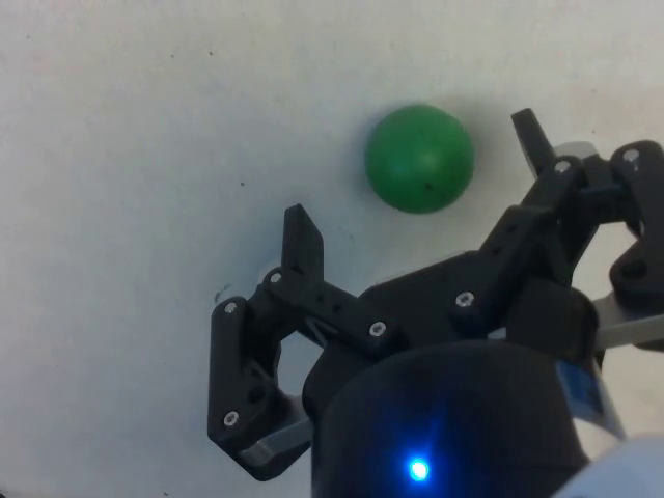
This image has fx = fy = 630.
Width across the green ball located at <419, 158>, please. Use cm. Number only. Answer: 4.3
